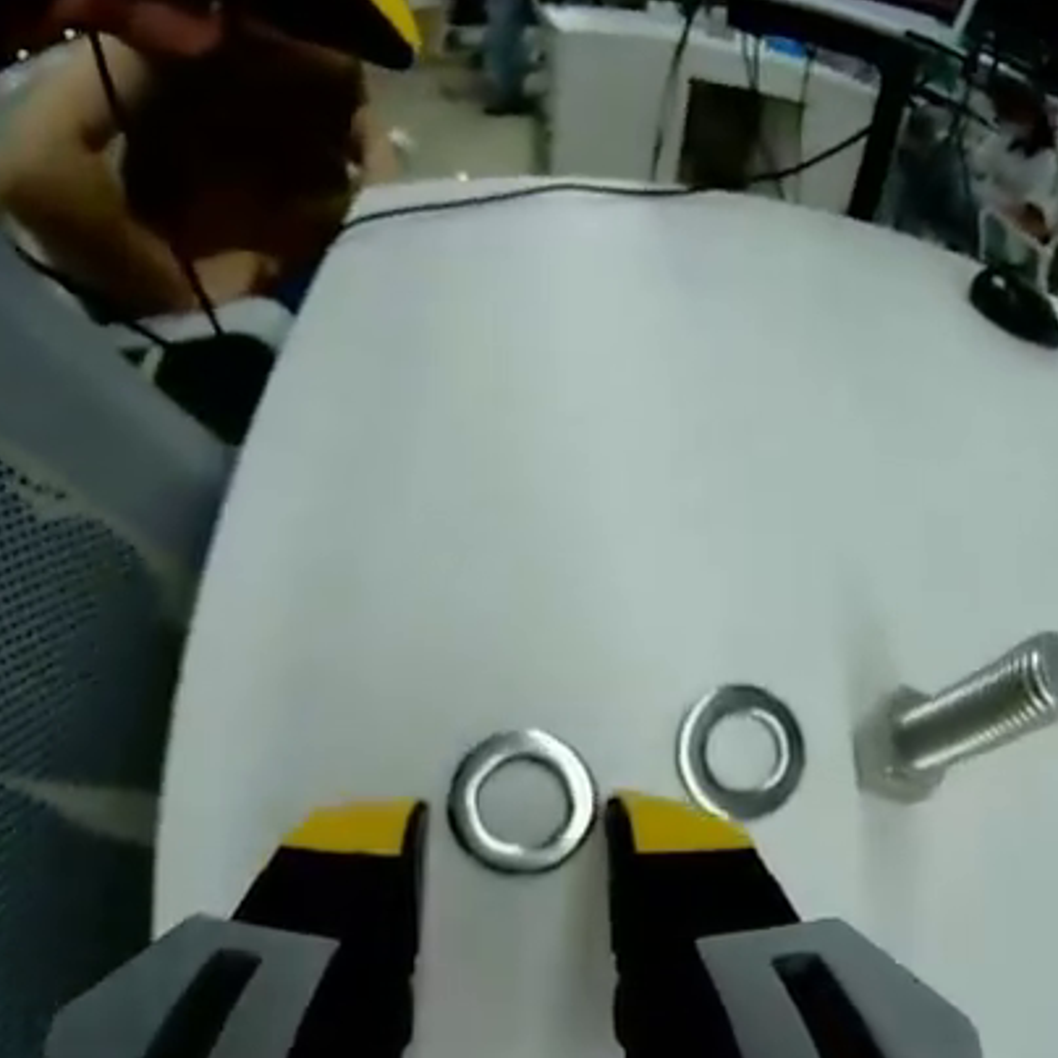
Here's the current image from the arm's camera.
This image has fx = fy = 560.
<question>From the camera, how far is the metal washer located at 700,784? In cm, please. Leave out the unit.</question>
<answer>12.4</answer>
